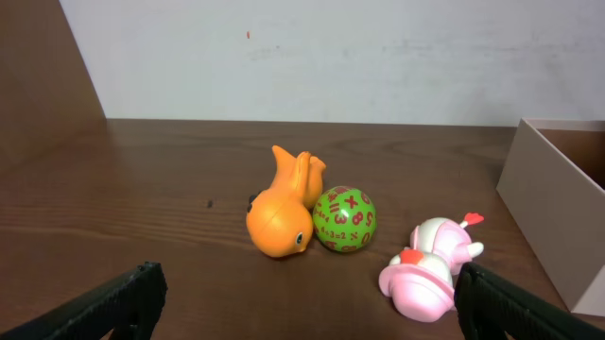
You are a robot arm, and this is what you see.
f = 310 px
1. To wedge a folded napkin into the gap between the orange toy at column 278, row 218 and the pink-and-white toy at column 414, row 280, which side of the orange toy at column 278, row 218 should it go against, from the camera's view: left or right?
right
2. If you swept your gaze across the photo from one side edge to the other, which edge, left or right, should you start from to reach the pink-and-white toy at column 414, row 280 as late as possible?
left
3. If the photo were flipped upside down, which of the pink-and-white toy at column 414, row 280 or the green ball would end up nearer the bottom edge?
the green ball
